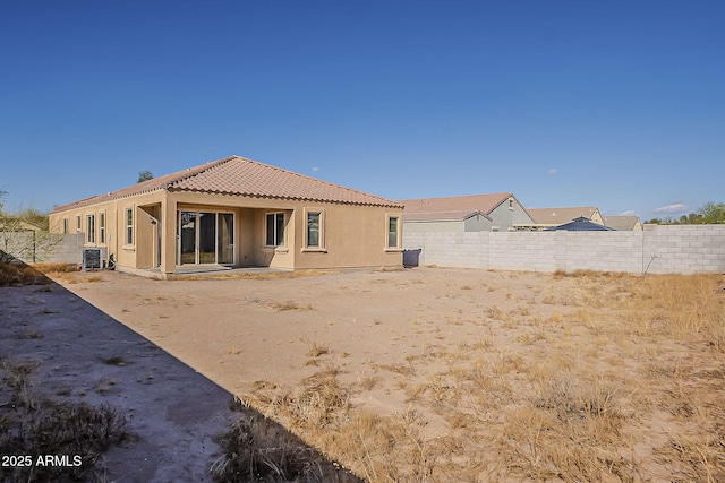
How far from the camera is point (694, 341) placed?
23.1ft

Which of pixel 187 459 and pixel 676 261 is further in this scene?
pixel 676 261

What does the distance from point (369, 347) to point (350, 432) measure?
3.04 metres

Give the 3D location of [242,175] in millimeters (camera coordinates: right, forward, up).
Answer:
(-5055, 19062, 2779)

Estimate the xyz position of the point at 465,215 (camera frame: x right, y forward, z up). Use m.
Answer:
(7.79, 34.25, 1.98)

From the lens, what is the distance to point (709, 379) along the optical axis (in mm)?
5109

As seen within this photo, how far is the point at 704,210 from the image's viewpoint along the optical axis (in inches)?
1613

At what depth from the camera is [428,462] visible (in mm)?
3275

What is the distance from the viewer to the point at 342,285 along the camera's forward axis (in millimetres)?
14789

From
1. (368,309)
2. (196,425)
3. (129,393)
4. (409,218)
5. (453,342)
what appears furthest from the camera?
(409,218)

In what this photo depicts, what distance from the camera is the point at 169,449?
342 centimetres

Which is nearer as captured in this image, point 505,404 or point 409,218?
point 505,404

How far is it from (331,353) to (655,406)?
12.6ft

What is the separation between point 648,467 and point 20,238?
20009mm

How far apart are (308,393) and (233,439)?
4.07 ft

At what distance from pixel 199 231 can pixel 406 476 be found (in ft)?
53.3

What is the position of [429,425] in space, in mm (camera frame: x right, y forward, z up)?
(587, 3924, -1608)

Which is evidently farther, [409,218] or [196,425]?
[409,218]

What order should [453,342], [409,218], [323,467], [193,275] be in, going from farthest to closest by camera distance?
[409,218] → [193,275] → [453,342] → [323,467]

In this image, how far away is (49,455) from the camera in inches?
122

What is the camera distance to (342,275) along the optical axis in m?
18.3

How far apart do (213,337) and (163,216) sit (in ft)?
30.5

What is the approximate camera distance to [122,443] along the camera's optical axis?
3447 mm
